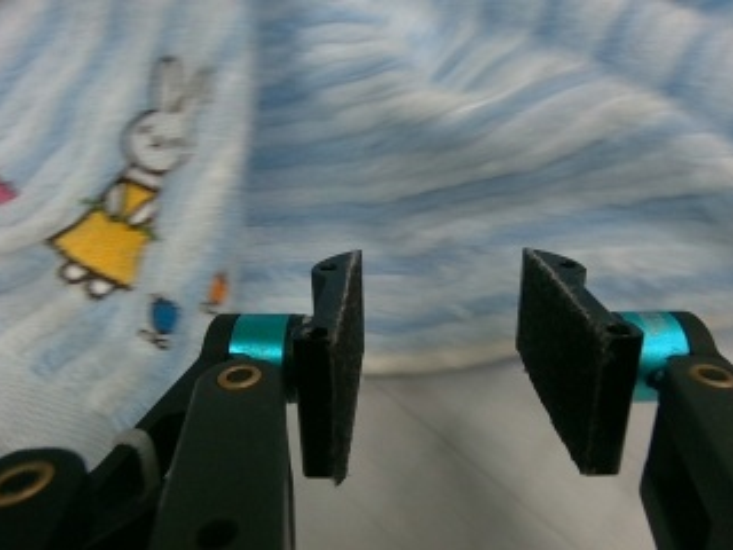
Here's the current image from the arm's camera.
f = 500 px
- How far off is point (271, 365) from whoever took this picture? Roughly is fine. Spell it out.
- Sixty-eight millimetres
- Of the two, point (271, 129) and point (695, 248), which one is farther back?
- Point (271, 129)
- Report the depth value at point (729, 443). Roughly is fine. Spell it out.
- Fifty-three millimetres
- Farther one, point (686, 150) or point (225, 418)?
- Point (686, 150)
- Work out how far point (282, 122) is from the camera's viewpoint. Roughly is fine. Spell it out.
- One hundred seventy-eight millimetres
